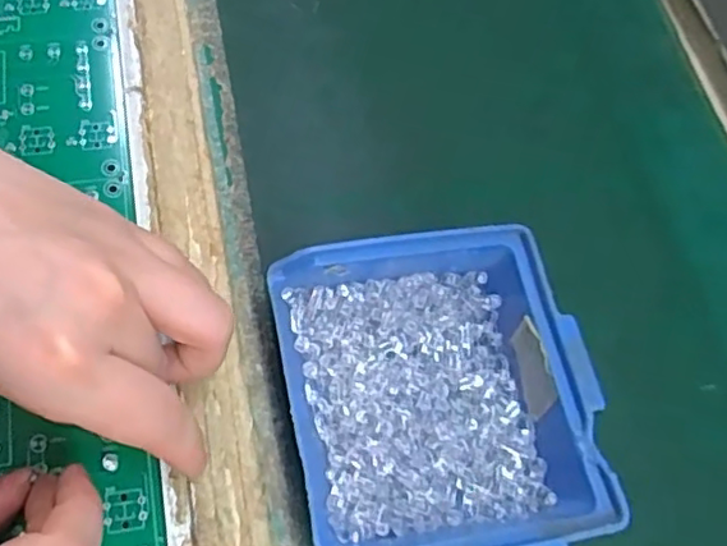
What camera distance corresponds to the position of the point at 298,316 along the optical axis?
272 millimetres

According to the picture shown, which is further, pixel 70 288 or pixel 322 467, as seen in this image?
pixel 322 467

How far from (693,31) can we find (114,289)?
32.4 centimetres

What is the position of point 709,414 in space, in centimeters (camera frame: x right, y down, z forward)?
(13.0, 5.2, 32.8)

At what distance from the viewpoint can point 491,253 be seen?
0.284m

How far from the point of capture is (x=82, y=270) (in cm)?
19.6

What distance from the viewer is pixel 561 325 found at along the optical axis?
26.9 cm

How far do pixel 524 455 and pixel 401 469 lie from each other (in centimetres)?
4.5

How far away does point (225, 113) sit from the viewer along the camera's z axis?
0.311 meters

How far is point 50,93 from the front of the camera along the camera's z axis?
0.306m

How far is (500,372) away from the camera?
0.296m

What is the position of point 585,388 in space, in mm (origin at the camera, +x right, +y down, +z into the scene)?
(69, 35, 262)

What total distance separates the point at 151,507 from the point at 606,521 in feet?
0.492

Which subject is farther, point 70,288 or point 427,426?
point 427,426

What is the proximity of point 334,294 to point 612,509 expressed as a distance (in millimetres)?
109

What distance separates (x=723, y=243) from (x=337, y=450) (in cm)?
19.8

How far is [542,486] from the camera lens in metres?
0.281

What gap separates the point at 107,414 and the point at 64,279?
4.0cm

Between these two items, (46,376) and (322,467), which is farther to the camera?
(322,467)

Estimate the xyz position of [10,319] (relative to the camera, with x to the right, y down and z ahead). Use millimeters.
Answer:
(-96, 13, 185)

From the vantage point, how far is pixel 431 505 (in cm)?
27.1
